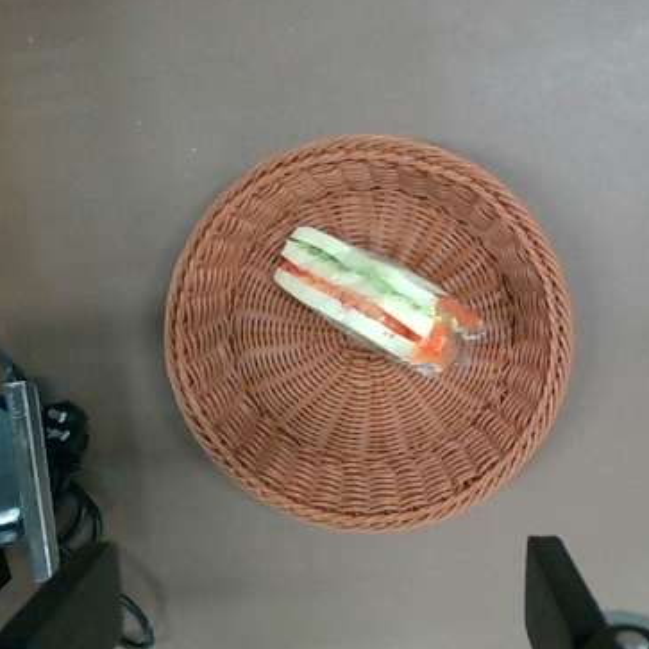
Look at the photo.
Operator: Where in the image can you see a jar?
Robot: no jar in this image
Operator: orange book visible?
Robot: no
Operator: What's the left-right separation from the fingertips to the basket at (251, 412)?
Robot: 11.7 cm left
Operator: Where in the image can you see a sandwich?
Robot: (374, 295)
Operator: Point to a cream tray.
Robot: not visible
